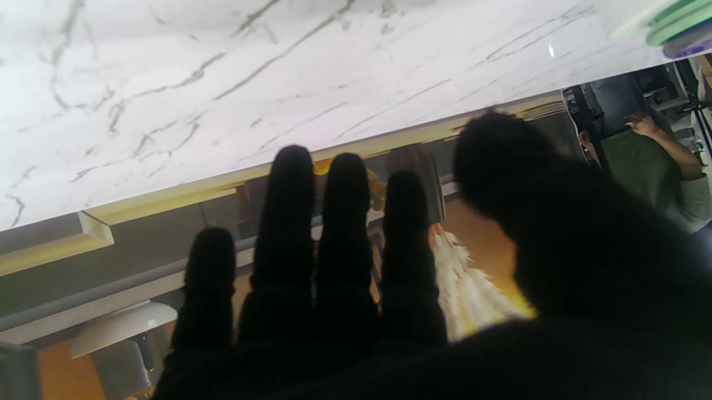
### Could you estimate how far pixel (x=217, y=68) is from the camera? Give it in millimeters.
Roughly 154 mm from the viewpoint.

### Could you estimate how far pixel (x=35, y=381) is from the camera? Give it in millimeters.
Roughly 426 mm from the viewpoint.

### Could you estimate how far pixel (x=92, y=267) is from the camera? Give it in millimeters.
Roughly 475 mm from the viewpoint.

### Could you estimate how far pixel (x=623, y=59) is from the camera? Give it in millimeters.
Roughly 352 mm from the viewpoint.

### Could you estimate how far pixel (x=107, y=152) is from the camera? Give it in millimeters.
Roughly 207 mm from the viewpoint.

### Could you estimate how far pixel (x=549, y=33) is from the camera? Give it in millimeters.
Roughly 225 mm from the viewpoint.

